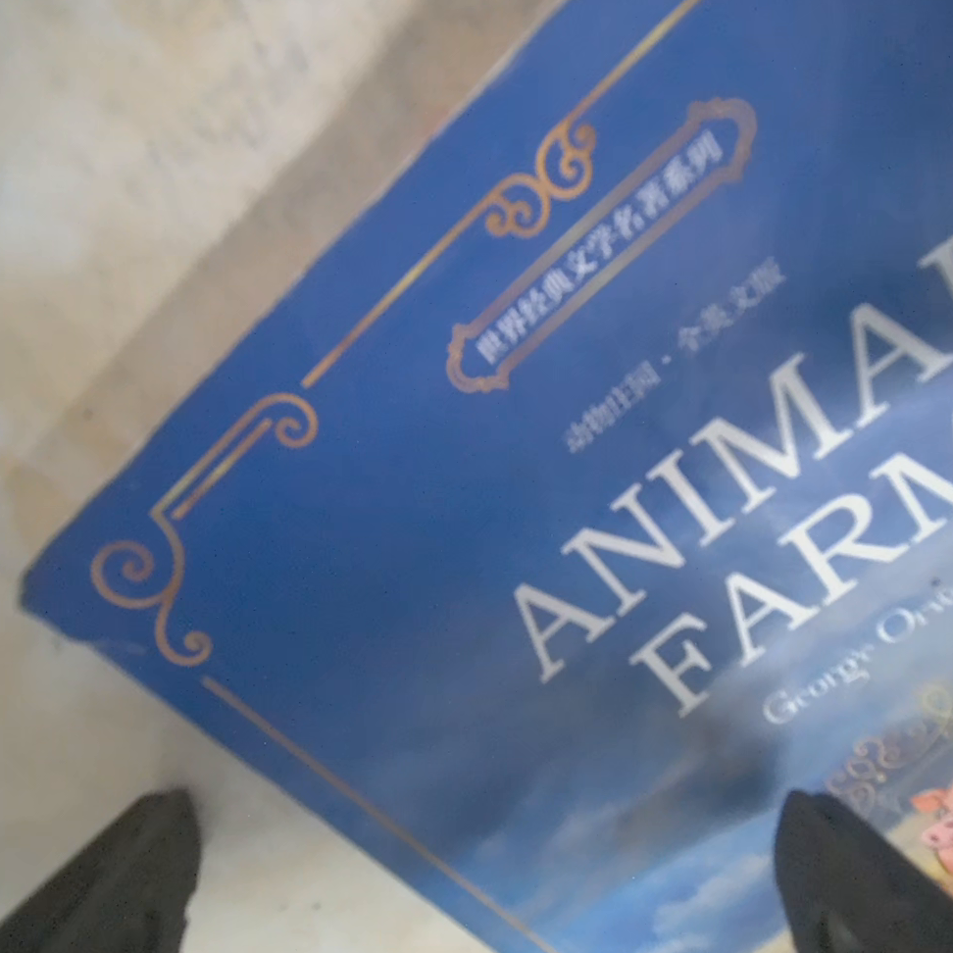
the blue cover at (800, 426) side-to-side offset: Right 0.04 m.
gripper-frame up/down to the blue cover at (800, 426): Up 0.05 m.
